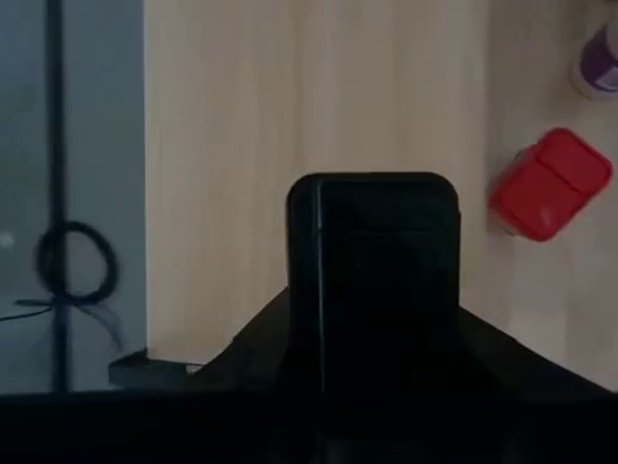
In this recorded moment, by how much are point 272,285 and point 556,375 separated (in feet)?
0.62

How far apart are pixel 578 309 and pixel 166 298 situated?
12.41 inches

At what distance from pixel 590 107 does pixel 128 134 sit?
1372 millimetres

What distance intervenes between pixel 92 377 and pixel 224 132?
150.5cm

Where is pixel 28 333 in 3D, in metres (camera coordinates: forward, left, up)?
(1.534, 1.000, -0.362)

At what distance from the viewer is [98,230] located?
56.69 inches

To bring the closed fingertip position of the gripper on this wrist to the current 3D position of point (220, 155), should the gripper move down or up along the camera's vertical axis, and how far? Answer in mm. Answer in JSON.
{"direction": "up", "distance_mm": 65}

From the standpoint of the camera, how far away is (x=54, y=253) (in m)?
1.49

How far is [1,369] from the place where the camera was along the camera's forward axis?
1571 millimetres

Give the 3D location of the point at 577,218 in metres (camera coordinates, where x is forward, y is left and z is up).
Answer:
(0.324, -0.218, 0.011)

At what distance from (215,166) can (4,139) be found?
5.553ft

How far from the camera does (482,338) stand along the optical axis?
0.07 metres

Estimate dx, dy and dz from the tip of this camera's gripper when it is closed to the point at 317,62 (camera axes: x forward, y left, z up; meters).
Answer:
(0.122, 0.012, 0.114)

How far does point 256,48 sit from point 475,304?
0.867 ft

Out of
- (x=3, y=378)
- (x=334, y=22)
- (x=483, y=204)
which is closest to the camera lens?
(x=334, y=22)

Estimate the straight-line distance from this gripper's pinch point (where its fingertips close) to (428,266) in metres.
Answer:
0.04

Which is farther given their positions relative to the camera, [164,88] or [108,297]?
[108,297]

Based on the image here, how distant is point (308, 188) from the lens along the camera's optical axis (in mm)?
72

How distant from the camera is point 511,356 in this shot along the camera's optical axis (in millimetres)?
67

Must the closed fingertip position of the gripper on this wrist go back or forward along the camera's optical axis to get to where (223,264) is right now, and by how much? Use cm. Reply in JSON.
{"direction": "forward", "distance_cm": 13.9}

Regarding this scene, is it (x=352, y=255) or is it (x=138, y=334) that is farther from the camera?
(x=138, y=334)

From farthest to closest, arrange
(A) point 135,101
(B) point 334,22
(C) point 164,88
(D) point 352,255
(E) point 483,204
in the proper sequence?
(A) point 135,101
(E) point 483,204
(C) point 164,88
(B) point 334,22
(D) point 352,255

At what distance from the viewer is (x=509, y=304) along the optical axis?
0.34 metres

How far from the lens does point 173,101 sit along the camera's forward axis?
25.4cm

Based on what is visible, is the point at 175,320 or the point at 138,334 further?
the point at 138,334

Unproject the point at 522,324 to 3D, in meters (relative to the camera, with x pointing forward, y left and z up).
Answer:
(0.339, -0.179, -0.077)

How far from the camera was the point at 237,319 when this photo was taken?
24.6 cm
